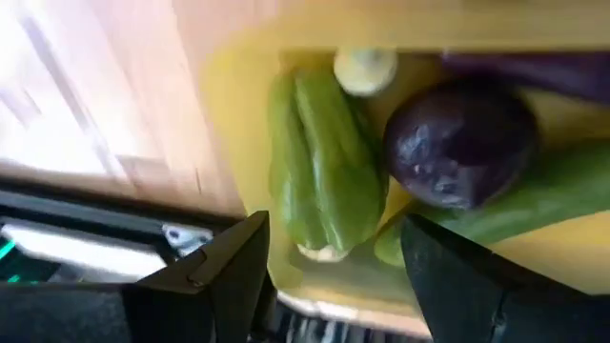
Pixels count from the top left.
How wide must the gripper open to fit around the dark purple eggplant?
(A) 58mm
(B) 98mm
A
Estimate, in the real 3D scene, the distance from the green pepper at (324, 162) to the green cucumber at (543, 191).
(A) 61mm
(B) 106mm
B
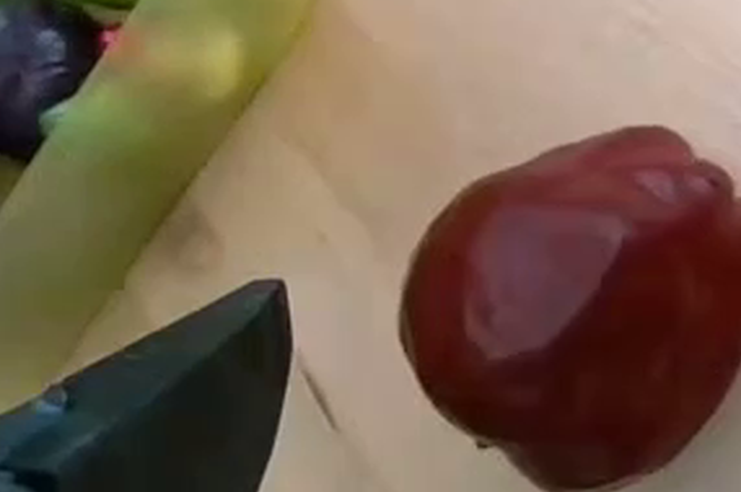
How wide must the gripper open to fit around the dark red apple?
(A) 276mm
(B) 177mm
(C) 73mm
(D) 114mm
C
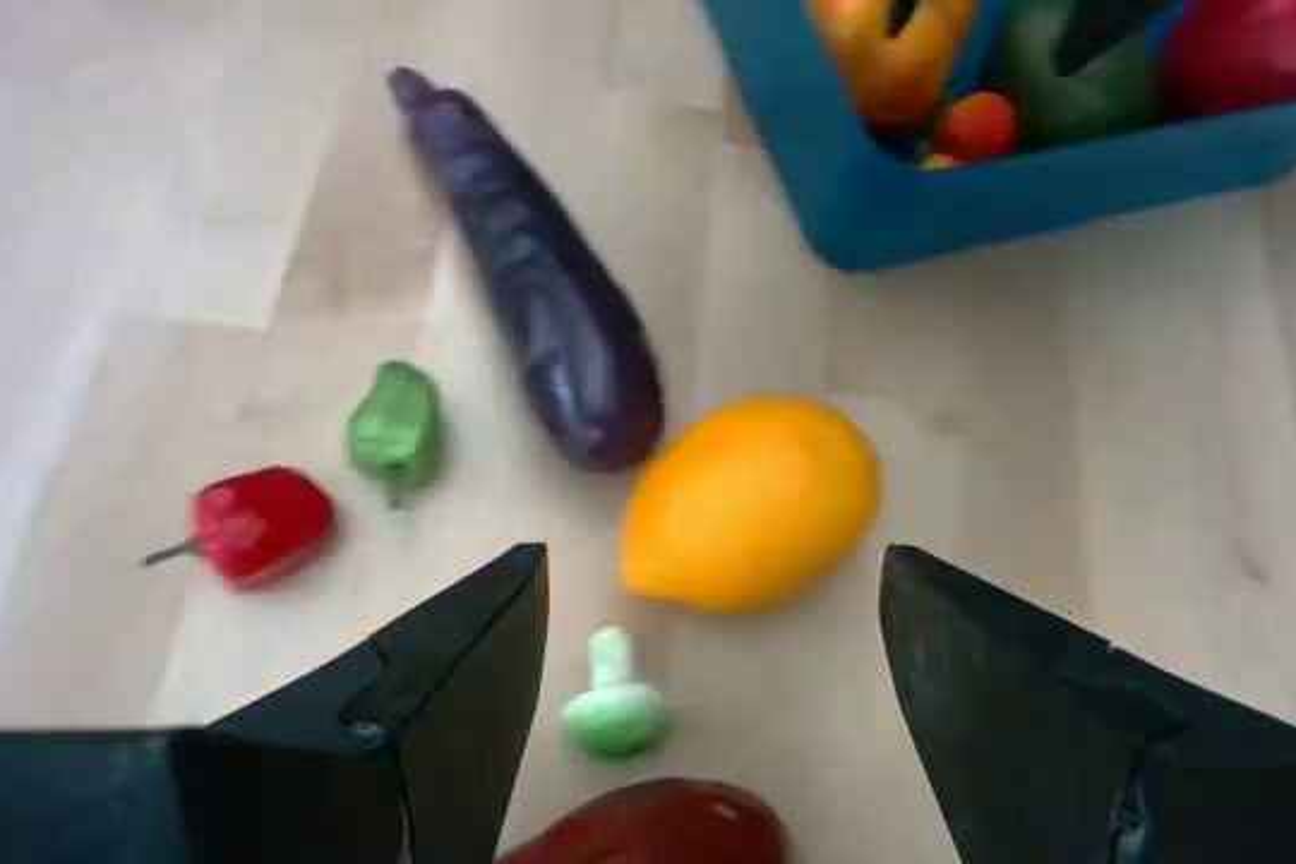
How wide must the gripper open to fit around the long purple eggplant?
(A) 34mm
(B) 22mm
A
